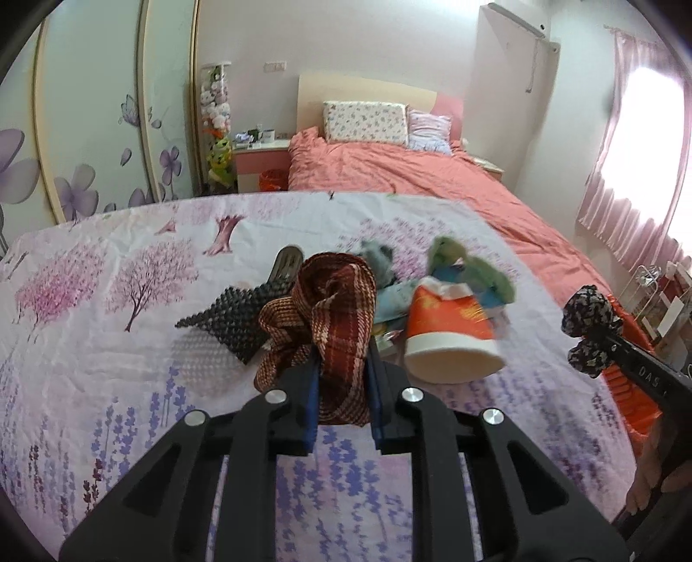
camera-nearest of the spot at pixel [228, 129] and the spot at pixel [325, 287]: the spot at pixel [325, 287]
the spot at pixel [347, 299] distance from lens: 0.11 m
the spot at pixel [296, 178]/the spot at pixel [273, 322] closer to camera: the spot at pixel [273, 322]
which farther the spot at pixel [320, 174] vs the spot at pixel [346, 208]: the spot at pixel [320, 174]
